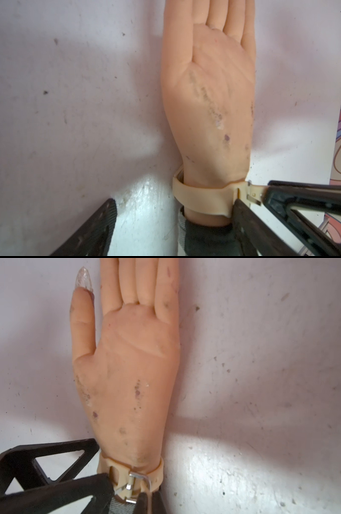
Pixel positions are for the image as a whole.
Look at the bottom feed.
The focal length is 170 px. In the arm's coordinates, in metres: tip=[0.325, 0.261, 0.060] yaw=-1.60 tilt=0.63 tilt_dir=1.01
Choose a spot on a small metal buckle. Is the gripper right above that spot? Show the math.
Small metal buckle: at (131, 480)
Going straight down, the gripper lands at: (187, 464)
Gap right in the picture ≈ -0.029 m
Gap up in the picture ≈ -0.004 m
Picture right, in the arm's axes = (cos(yaw), sin(yaw)) = (cos(-1.60), sin(-1.60)) = (-0.029, -1.000)
Picture up, in the arm's axes = (-sin(yaw), cos(yaw)) = (1.000, -0.029)
Move = gap right · picture right + gap up · picture up = -0.029 · (-0.029, -1.000) + (-0.004) · (1.000, -0.029) = (-0.003, 0.029) m
Goal = tip + move = (0.325, 0.261) + (-0.003, 0.029) = (0.322, 0.290) m
Length of the move = √((-0.003)² + 0.029²) = 0.029 m
Lined up (within 0.02 m)? 0.029 ≥ 0.02, so no
